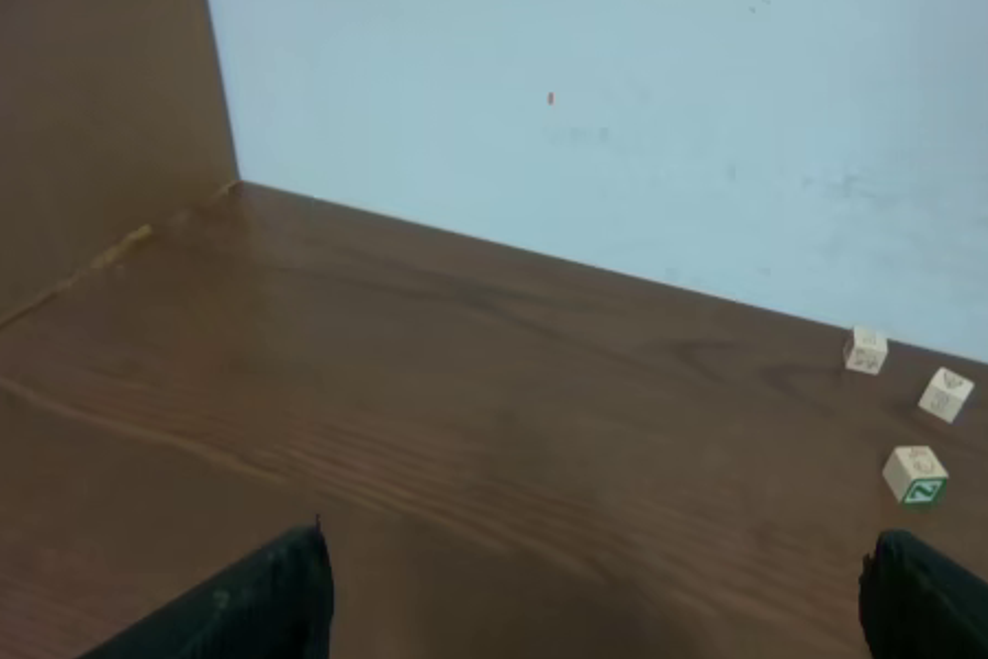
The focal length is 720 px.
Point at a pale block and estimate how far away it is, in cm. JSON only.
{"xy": [914, 473], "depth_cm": 51.0}
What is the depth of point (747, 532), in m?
0.488
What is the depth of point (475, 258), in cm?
73.1
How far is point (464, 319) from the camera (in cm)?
64.6
